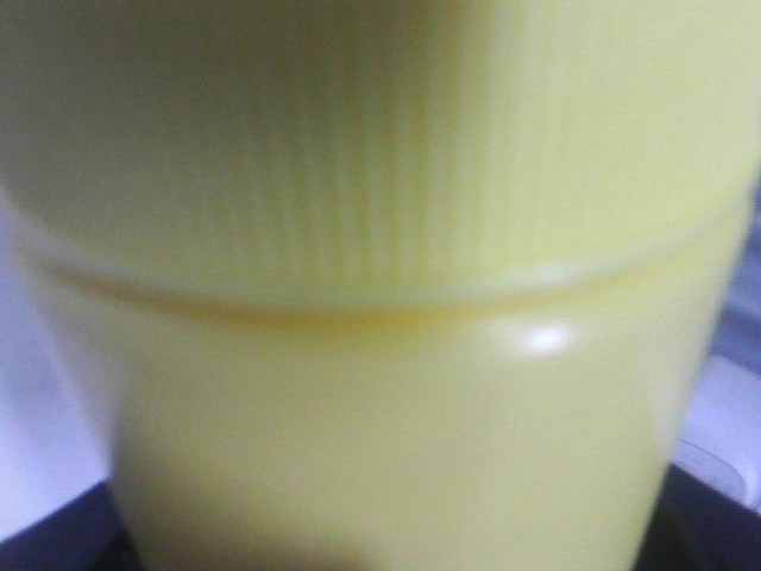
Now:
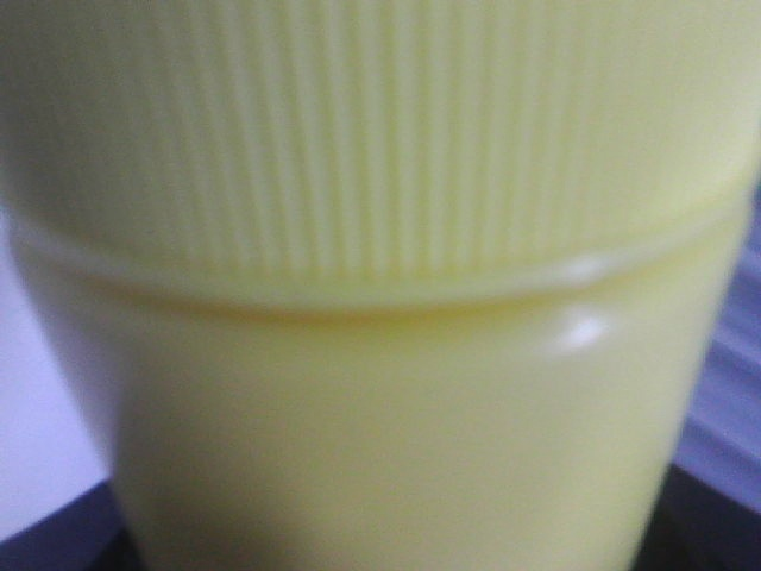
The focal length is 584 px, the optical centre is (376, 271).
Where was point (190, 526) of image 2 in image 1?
on the gripper
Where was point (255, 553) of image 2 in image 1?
on the gripper
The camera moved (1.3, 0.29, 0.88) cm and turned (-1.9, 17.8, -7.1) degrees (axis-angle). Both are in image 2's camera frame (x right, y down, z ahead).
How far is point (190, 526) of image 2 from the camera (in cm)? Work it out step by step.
Match in image 1: it moves with the camera, so can't triangulate
Depth ≈ 6.0 cm
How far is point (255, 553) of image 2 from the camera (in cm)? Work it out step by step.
Match in image 1: it moves with the camera, so can't triangulate
Depth ≈ 6.3 cm
